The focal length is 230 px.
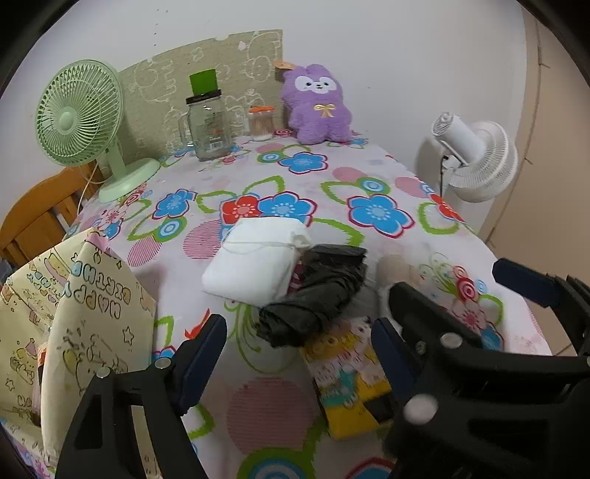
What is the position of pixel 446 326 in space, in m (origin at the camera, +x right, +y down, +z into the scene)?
(0.051, 0.023, 0.063)

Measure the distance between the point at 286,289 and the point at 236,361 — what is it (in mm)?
67

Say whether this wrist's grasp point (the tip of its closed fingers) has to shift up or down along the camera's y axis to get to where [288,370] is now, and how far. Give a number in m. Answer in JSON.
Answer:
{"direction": "down", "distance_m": 0.043}

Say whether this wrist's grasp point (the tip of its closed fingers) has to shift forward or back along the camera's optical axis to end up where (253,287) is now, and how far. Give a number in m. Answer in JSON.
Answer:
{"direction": "forward", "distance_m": 0.038}

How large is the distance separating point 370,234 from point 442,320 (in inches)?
6.74

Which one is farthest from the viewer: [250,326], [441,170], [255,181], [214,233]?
[441,170]

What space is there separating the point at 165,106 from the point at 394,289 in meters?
0.611

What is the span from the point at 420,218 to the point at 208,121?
39.6 centimetres

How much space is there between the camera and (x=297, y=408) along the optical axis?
0.123 m

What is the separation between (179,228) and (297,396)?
0.762ft

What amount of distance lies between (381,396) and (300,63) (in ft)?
2.035

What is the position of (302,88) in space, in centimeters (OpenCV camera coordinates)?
(1.1, -35.1, 37.8)

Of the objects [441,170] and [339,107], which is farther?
[441,170]

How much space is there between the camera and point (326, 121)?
393 millimetres

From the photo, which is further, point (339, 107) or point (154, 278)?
point (339, 107)

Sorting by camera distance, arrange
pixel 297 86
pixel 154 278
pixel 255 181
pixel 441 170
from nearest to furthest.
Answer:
pixel 154 278, pixel 255 181, pixel 297 86, pixel 441 170

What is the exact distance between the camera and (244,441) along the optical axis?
107 mm

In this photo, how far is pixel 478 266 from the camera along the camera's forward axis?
189 millimetres

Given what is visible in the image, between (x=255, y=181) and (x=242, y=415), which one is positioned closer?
(x=242, y=415)

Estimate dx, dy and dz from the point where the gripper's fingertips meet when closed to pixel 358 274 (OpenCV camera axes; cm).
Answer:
(4.1, -2.3, 1.9)

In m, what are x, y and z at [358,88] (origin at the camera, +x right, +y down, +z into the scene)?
(0.162, -0.449, 0.464)

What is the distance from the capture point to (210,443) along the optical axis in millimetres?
104

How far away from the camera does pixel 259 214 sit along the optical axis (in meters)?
0.261

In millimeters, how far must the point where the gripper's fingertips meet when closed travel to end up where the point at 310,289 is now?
18

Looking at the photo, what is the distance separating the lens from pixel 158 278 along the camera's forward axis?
0.664 feet

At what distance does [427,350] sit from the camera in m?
0.061

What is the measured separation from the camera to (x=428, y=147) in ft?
2.045
